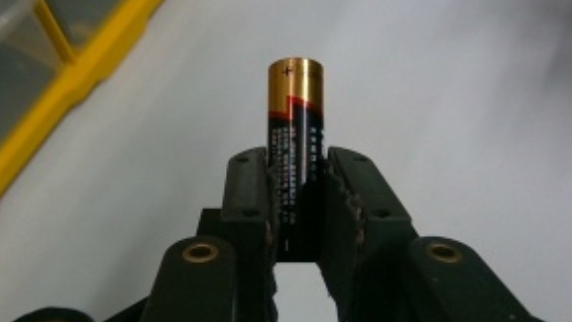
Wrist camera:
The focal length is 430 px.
max dimension of the battery: 0.035 meters
required jaw opening for the battery: 0.012 meters
